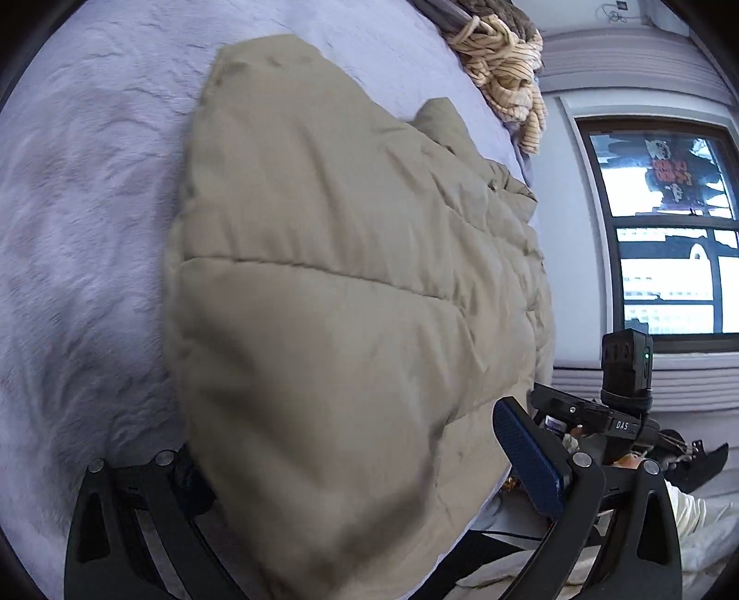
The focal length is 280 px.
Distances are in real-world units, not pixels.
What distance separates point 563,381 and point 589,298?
1.417ft

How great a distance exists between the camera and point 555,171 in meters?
1.157

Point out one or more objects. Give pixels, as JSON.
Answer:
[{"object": "crumpled cream striped garment", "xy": [507, 69]}, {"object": "window", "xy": [669, 230]}]

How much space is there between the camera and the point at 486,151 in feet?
1.429

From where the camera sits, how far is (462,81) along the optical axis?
0.402 meters

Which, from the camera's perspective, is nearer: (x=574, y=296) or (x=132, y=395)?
(x=132, y=395)

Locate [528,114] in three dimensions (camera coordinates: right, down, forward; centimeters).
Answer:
(49.4, -63.5, 63.3)

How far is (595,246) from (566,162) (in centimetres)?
48.9

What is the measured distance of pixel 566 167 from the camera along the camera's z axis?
1.115 meters

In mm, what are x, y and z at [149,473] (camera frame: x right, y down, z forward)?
(-59, 42, 50)

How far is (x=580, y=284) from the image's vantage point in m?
1.128

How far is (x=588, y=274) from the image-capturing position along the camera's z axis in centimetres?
110.0

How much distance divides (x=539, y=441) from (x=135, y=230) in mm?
156

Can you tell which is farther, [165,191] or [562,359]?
[562,359]

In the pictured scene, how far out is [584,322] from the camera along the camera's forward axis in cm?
111.5

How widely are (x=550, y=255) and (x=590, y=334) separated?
0.445 metres

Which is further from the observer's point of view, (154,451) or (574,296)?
(574,296)

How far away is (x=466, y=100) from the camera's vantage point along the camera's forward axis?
39.4cm
